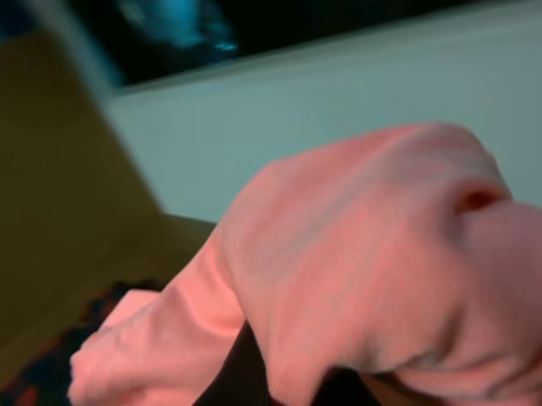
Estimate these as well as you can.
The camera is separated from the spot at (254,51) by 0.632 m.
Along the camera's viewing axis, the spot at (72,33) is 0.920 m out.
The actual distance between the spot at (349,159) and the spot at (61,371) is close to 0.709 m.
Measured from the camera, the spot at (466,52) is 0.394 m away.
